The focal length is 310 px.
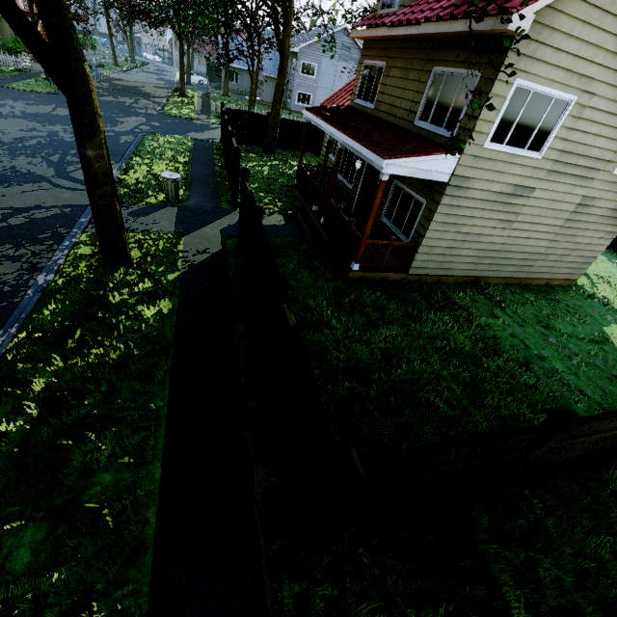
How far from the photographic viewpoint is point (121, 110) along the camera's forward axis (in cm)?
2292

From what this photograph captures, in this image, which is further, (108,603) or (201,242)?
(201,242)

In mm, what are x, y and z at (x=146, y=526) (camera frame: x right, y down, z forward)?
(-2038, 2740, 3871)

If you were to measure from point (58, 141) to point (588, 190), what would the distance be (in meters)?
21.7

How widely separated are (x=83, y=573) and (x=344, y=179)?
14354mm

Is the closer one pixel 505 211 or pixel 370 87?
pixel 505 211

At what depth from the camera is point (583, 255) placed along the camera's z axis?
37.3ft

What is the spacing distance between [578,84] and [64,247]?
13488 mm

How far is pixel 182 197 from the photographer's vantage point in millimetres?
12156

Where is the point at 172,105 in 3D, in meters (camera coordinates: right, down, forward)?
(-12.45, -18.52, 28.16)

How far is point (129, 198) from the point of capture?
11.4m

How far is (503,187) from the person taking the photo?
8.54m

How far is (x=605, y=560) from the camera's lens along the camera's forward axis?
433 centimetres

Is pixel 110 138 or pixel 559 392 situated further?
pixel 110 138

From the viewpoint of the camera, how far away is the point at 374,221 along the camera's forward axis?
37.8 feet

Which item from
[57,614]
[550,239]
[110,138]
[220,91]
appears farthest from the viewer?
[220,91]

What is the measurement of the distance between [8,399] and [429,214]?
389 inches

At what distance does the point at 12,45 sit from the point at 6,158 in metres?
25.6

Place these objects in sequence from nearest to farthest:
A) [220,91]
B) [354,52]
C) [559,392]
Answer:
[559,392] → [354,52] → [220,91]

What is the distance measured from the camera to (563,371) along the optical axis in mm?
7715

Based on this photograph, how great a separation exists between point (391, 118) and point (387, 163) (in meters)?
4.41

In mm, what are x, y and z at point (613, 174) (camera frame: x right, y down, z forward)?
(9141, -4029, 9242)

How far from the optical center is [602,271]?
14.4 m
